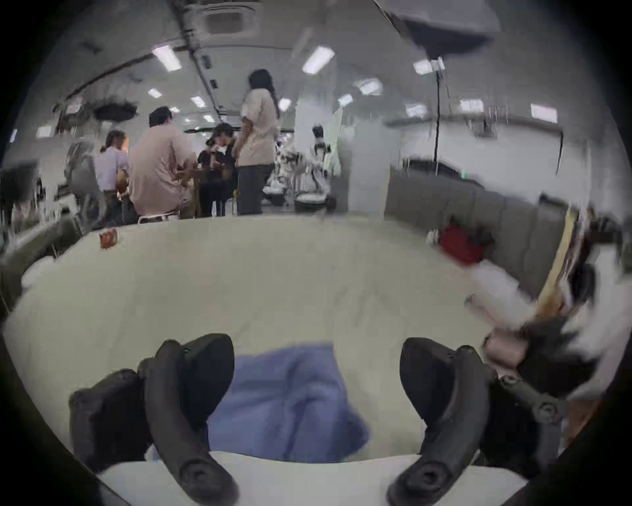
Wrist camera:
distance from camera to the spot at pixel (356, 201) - 3264 millimetres
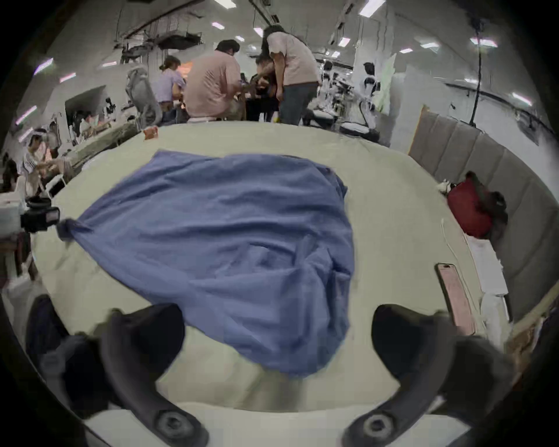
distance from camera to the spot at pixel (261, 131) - 663 millimetres
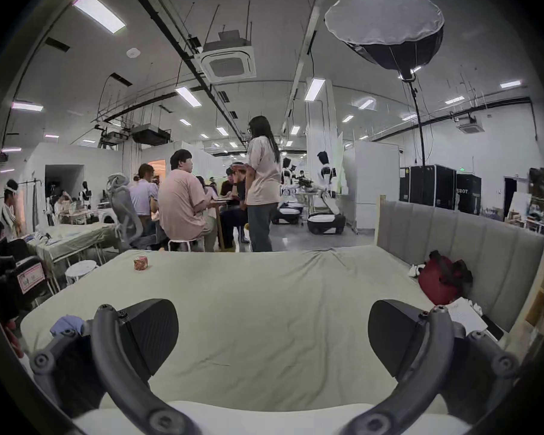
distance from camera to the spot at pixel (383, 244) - 1019 millimetres
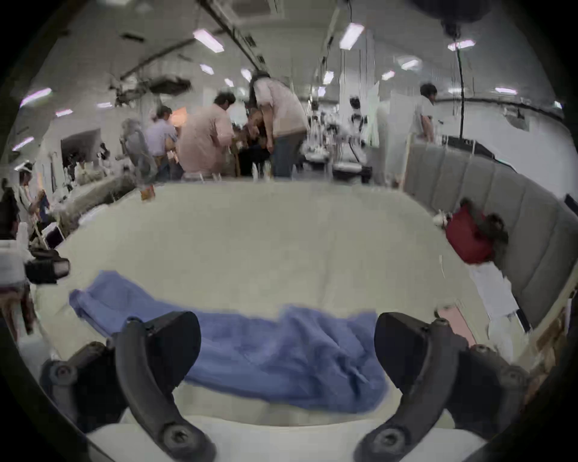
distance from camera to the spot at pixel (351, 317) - 275 millimetres
